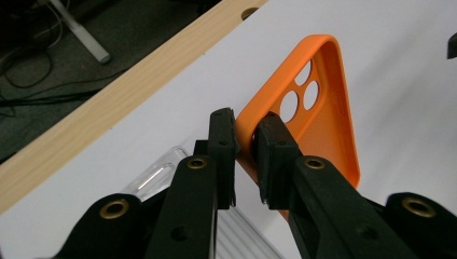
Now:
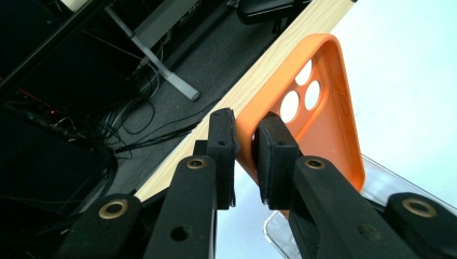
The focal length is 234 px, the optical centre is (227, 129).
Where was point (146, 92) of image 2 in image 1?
[42, 40]
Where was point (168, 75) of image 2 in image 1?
[75, 26]
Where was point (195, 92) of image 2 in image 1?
[106, 54]
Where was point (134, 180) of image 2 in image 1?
[15, 142]
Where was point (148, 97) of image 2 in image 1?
[45, 47]
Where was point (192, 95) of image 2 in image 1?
[102, 57]
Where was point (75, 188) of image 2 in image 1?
out of view
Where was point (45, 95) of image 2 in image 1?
out of view
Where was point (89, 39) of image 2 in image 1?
out of view
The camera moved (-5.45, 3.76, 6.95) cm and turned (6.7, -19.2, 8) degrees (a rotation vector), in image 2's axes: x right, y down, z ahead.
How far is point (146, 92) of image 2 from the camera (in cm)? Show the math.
Same point in image 1: (42, 40)
Lens distortion: small
Corrected for the turn = (42, 40) rotated by (-6.7, 19.2, -8) degrees = (143, 99)
Disparity in y = 99 - 92 = 7 px, too small to triangulate
Estimated depth ~ 171.1 cm
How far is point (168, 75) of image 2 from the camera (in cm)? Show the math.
Same point in image 1: (75, 26)
Lens distortion: small
Corrected for the turn = (75, 26) rotated by (-6.7, 19.2, -8) degrees = (164, 82)
Disparity in y = 82 - 75 = 7 px, too small to triangulate
Estimated depth ~ 159.4 cm
